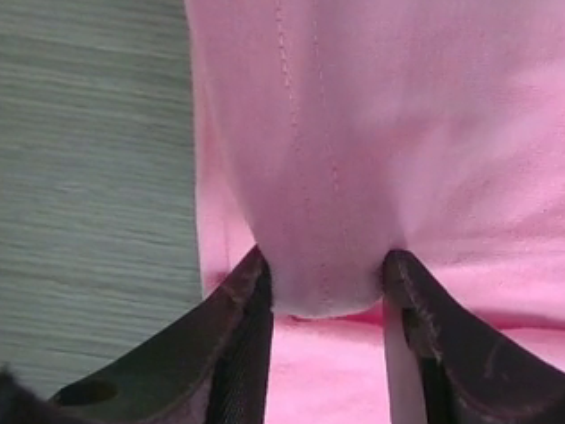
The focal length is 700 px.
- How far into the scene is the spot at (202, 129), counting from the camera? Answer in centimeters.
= 15.1
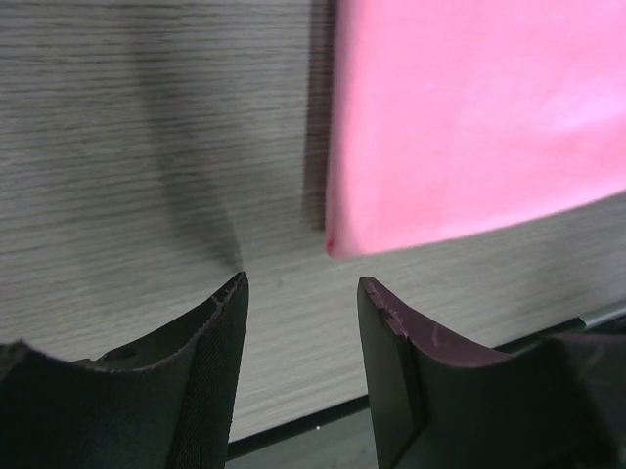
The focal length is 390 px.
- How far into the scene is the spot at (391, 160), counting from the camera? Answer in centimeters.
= 13.7
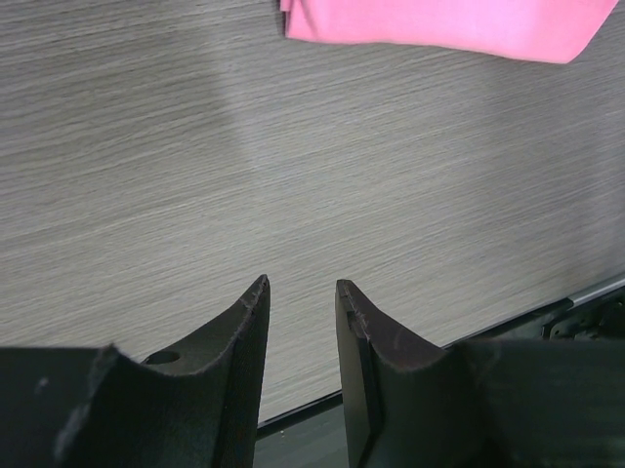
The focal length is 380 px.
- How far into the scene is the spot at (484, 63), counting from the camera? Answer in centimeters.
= 28.3
